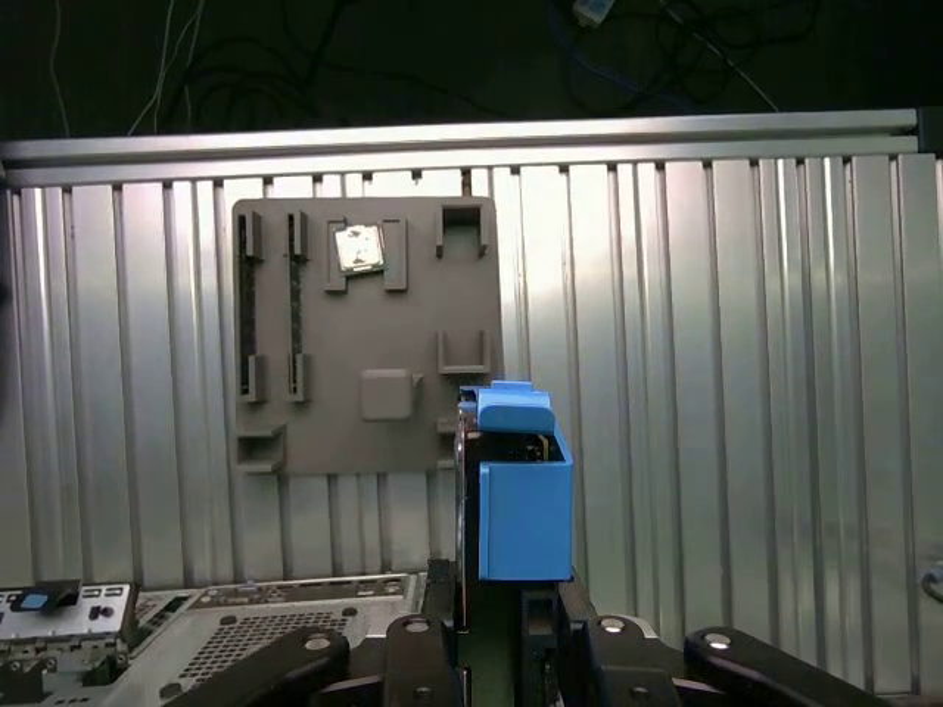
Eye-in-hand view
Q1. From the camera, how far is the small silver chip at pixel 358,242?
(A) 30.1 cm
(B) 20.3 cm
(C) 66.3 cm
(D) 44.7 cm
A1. D

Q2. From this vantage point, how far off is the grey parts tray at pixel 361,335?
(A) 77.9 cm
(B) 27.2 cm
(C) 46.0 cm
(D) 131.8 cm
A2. C

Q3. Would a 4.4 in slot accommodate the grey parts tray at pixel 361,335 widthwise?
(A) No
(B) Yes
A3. A

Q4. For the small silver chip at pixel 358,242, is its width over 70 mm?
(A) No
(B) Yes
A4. A

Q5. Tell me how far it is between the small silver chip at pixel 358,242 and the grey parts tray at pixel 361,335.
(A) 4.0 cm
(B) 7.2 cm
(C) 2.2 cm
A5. B

